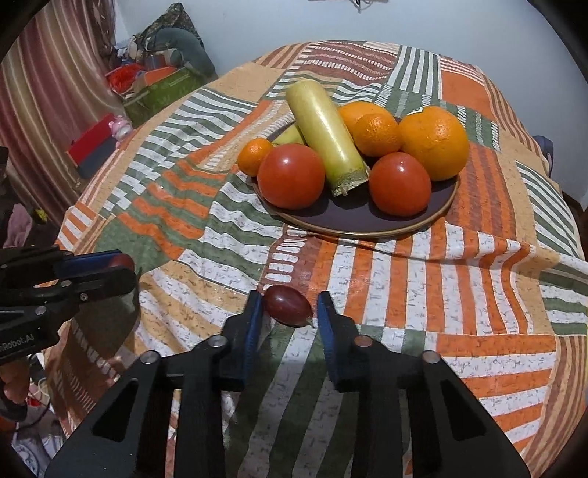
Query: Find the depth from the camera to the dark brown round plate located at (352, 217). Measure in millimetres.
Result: 161
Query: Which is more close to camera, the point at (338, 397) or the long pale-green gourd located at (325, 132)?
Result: point at (338, 397)
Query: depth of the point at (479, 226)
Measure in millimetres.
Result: 129
